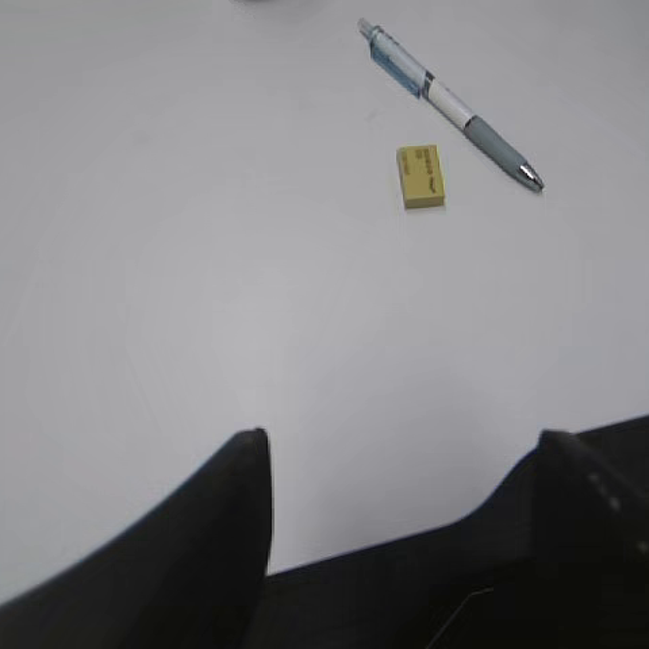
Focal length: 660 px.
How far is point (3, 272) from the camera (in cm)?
33.4
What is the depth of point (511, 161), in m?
0.362
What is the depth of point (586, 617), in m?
0.093
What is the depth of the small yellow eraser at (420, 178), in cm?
35.7
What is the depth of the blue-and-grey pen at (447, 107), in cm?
40.1
